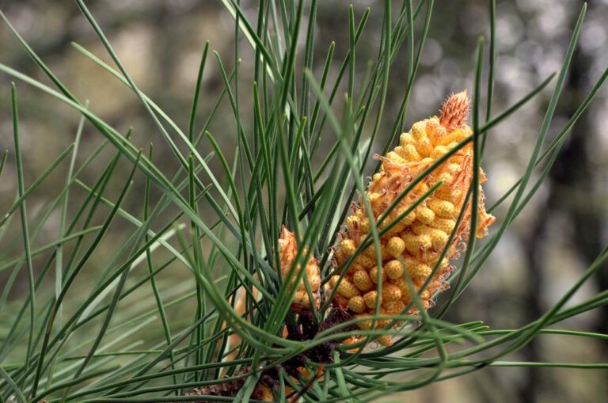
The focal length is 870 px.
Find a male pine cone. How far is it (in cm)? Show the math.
Position in the image: (410, 229)
Endpoints: (351, 312), (467, 98)
Size in the image = √((467 - 351)² + (312 - 98)²) = 243 px
True size ≈ 5.0 cm
Distance = focal length × true size / size in the image = 870 × 5.0 / 243 = 17.9 cm
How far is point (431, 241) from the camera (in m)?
0.175
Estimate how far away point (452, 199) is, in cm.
17.6
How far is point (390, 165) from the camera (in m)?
0.178
